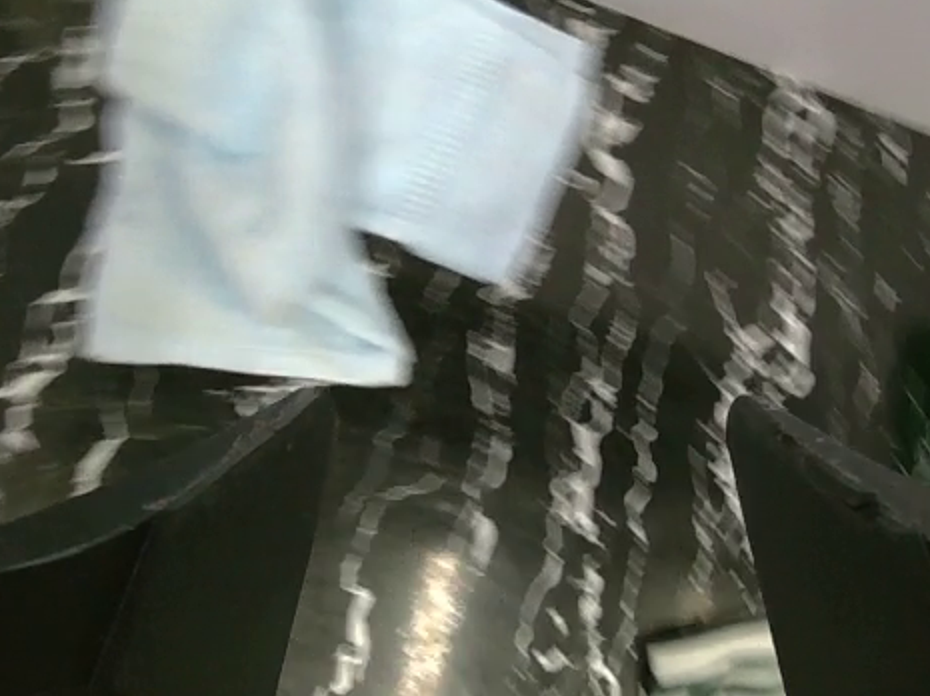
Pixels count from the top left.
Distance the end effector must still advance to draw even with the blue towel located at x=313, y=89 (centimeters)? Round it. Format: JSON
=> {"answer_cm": 23}
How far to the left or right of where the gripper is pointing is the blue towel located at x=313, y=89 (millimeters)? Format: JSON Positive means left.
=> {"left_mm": 105}
